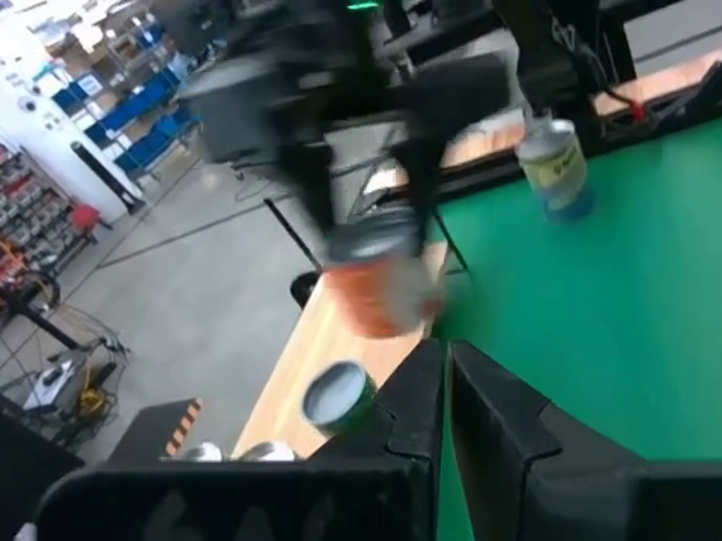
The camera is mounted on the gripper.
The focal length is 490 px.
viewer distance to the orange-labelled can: 0.28 m
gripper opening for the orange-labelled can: 0.06 m
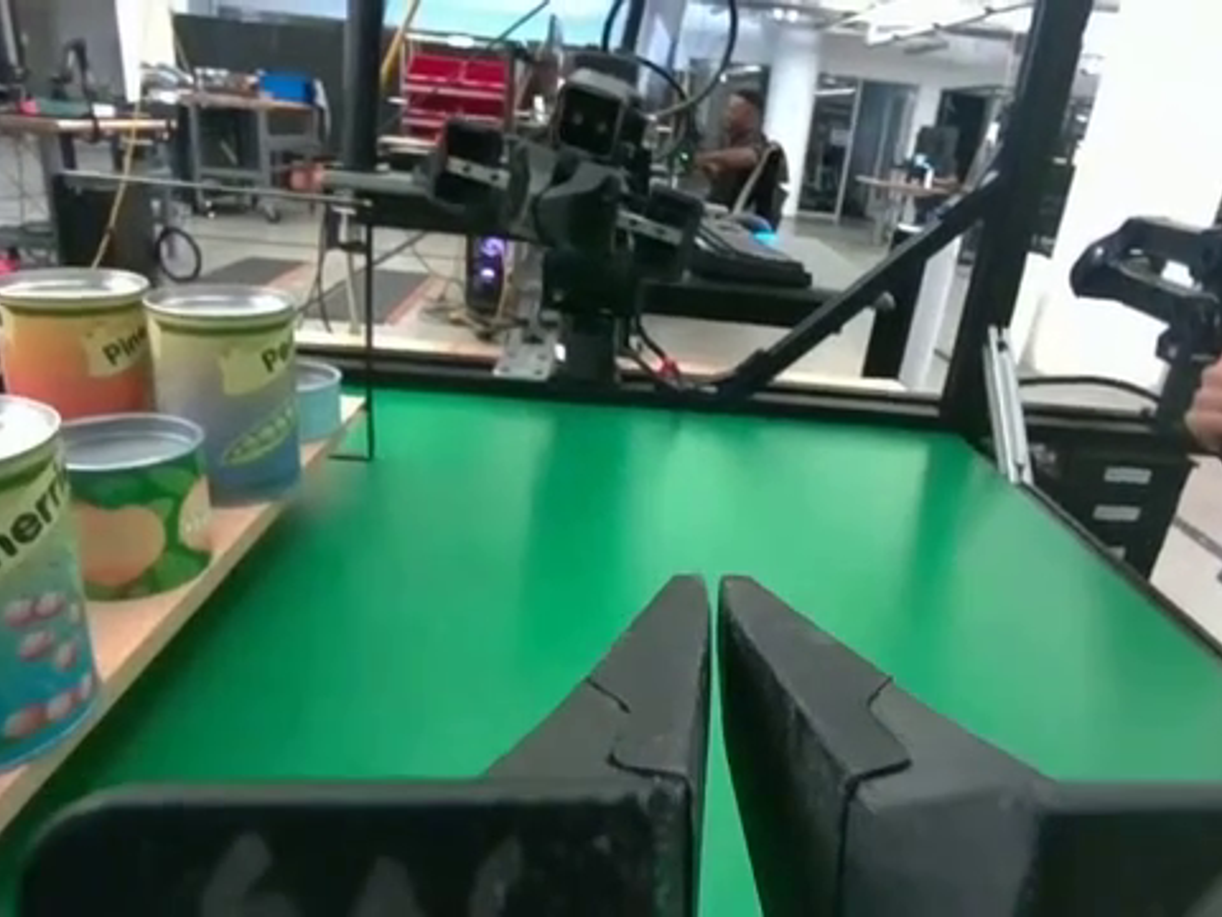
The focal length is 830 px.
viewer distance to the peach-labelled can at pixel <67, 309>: 0.38 m
